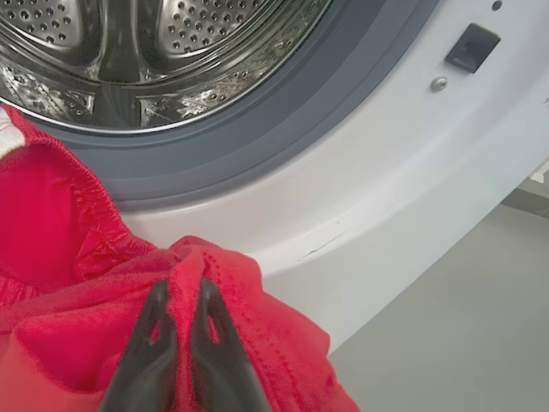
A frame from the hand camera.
> Guess how far the spot at pixel (118, 186) is from the lens. Use metres. Digits only.
0.257
> What distance is the spot at pixel (200, 65) from the camera at in metres? Digits only.
0.589
> How far is the spot at pixel (259, 178) from me, looking through this camera in metres? Digits only.
0.285
> Is the spot at pixel (547, 31) nearer to the camera than the spot at pixel (74, 8), or the other way round?
spot at pixel (547, 31)
> Compute the depth of the spot at pixel (497, 234) in camera coordinates. Use metres. Digits only.
1.432
> Find the depth of the spot at pixel (492, 313). Use metres. Digits only.
1.051
> Estimate the true distance between the spot at pixel (259, 178) and the spot at pixel (200, 65). Use metres. Digits only.
0.365
> Distance from the spot at pixel (497, 234) to the spot at pixel (118, 186) in metres? Digits only.
1.422
